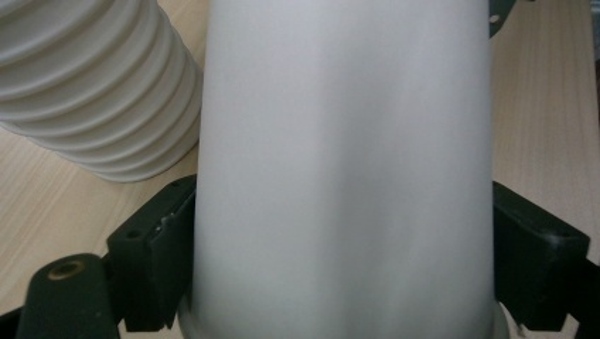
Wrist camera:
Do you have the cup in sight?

Yes

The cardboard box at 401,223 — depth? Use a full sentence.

I can't find the cardboard box in this picture.

